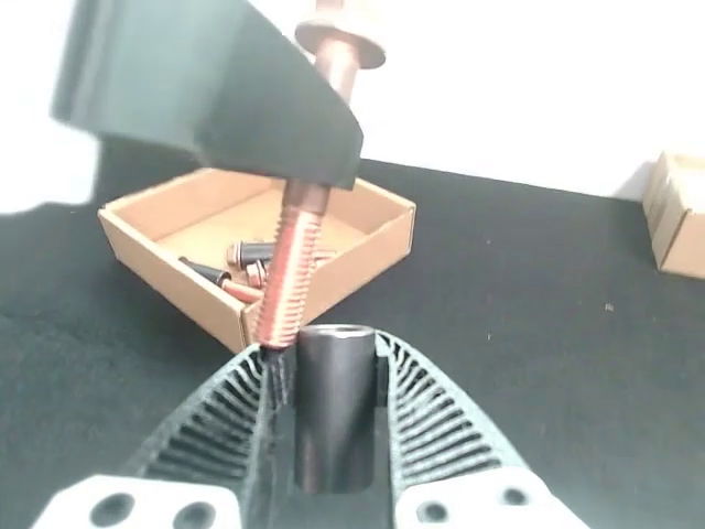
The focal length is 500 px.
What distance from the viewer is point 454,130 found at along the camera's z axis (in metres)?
0.47

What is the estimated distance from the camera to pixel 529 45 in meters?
0.41

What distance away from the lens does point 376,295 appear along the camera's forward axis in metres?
0.35

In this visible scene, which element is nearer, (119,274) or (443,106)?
(119,274)

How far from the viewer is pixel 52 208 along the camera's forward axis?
44.4 cm

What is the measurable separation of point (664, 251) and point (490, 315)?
0.488 feet

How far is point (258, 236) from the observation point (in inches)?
15.55

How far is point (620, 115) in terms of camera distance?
41.2 centimetres

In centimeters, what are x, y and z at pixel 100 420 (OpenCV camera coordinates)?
(-13.0, 8.6, 26.4)

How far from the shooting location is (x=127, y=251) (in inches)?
13.33

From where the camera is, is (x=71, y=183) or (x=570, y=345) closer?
(x=570, y=345)

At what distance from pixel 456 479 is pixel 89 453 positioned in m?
0.23

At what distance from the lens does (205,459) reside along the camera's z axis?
3.36 inches

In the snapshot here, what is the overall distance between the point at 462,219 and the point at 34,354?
0.34 meters

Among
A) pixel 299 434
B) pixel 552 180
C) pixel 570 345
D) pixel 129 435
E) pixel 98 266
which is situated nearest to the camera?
pixel 299 434

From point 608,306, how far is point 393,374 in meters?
0.29

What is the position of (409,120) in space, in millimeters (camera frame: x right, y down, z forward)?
(60, -132, 483)

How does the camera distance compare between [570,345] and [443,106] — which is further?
[443,106]

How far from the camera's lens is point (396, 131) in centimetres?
49.4

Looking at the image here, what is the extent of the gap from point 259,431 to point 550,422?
22.0 centimetres

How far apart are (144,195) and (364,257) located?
6.62 inches

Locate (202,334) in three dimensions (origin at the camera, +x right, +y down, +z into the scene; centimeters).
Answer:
(-9.2, 4.9, 31.9)

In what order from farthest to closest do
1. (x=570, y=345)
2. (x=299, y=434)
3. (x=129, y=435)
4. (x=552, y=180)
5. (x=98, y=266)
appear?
(x=552, y=180) → (x=98, y=266) → (x=570, y=345) → (x=129, y=435) → (x=299, y=434)
